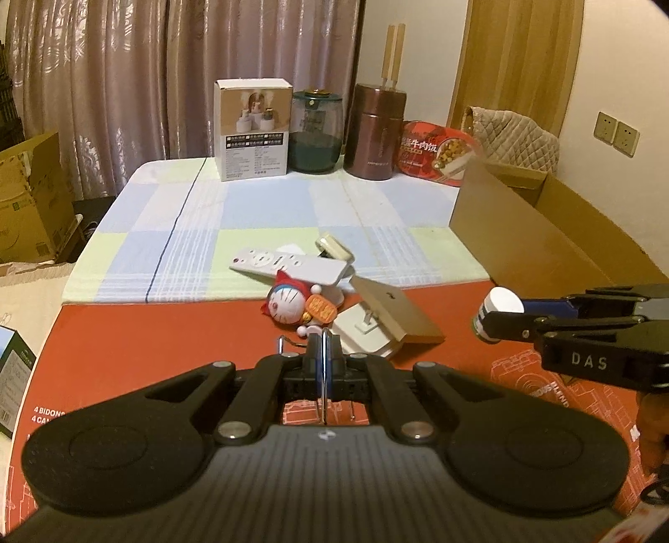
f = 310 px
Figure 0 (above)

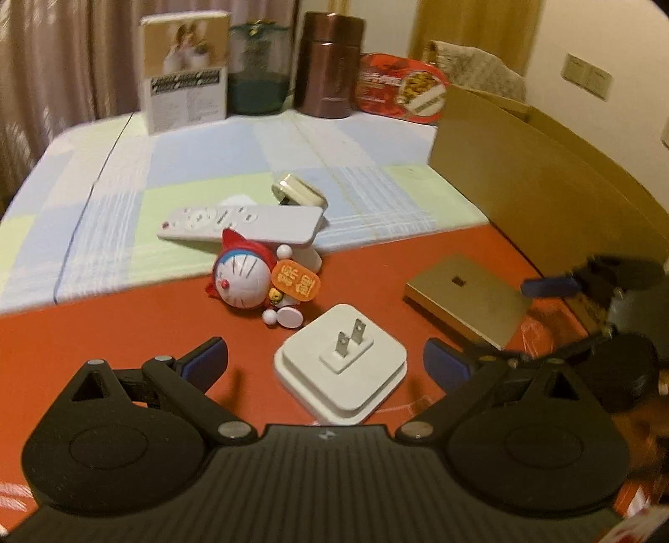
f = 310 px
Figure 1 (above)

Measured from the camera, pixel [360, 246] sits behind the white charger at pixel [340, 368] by 5.8 in.
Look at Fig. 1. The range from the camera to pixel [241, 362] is 7.2 in.
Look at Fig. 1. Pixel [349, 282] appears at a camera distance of 9.7 in.
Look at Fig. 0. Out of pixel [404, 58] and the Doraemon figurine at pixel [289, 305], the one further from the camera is pixel [404, 58].
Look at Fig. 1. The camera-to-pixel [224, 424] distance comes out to 2.4 in.
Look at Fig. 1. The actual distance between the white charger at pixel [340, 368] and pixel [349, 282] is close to 4.7 in.
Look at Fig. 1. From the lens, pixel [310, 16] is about 15.5 in away.
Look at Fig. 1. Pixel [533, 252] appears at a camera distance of 11.4 in.
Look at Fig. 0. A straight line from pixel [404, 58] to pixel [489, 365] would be 38.9 in long.
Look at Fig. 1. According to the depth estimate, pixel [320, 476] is 1.9 in from the camera.
